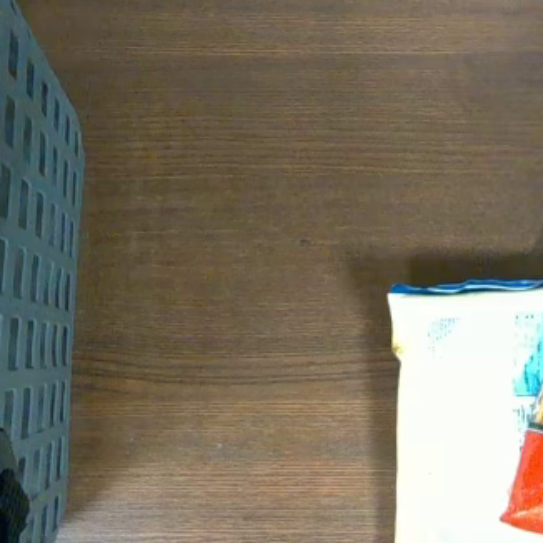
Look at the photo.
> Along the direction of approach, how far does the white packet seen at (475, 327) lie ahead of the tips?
~25.5 cm
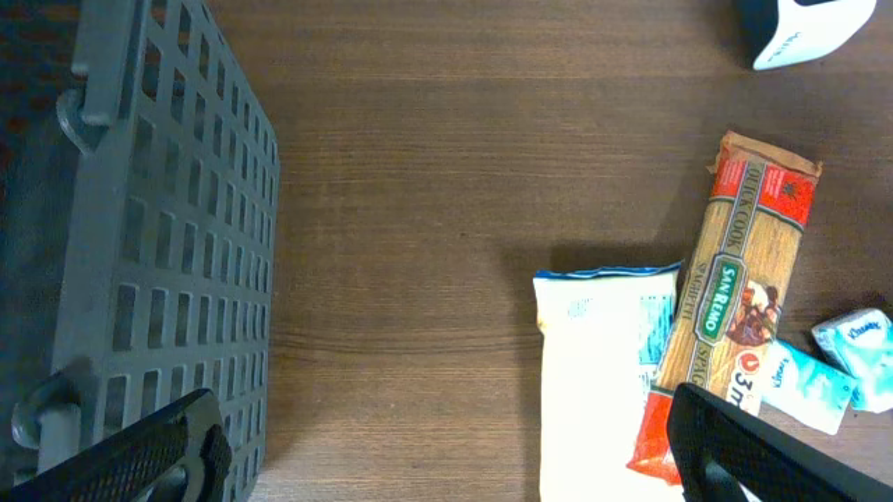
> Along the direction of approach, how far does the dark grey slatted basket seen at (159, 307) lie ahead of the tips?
~10.0 cm
